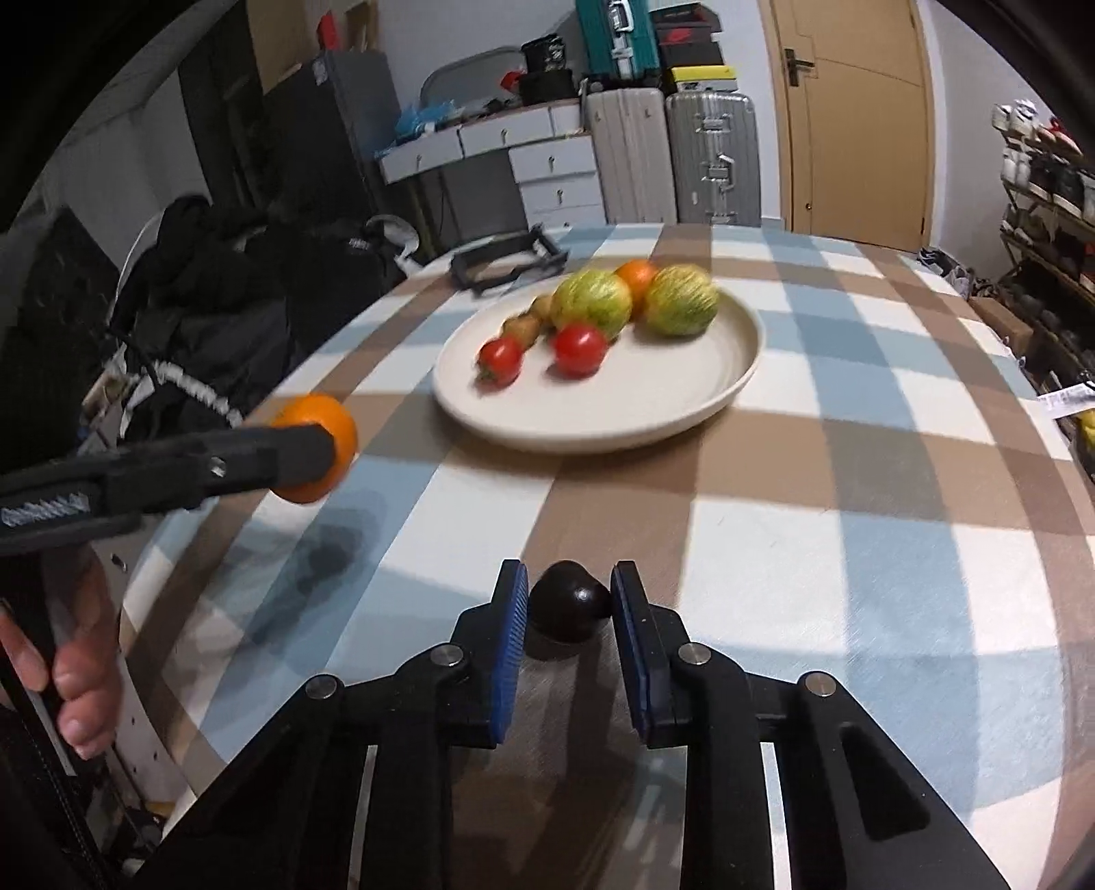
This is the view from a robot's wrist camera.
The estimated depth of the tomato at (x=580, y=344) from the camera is 22.8 cm.
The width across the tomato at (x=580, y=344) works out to 3.1 cm.
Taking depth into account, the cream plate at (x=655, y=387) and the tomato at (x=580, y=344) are 4.9 cm apart.
